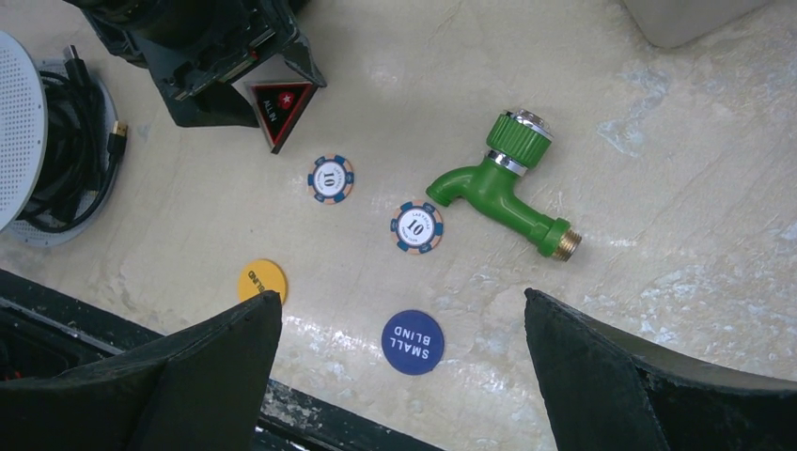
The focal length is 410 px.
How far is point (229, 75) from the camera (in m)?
0.260
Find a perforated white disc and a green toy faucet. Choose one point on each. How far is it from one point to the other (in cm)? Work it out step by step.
Perforated white disc: at (23, 107), depth ≈ 34.3 cm
Green toy faucet: at (519, 138), depth ≈ 25.5 cm
Difference in the image plane ≈ 39.8 cm
Depth difference = 34.3 - 25.5 = 8.8 cm
Straight-line distance = √(difference in the image plane² + depth difference²) = √(39.8² + 8.8²) = 40.8 cm
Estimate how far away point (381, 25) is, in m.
0.324
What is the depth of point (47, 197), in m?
0.398
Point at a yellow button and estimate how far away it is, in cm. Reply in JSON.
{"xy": [261, 277], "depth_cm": 34.3}
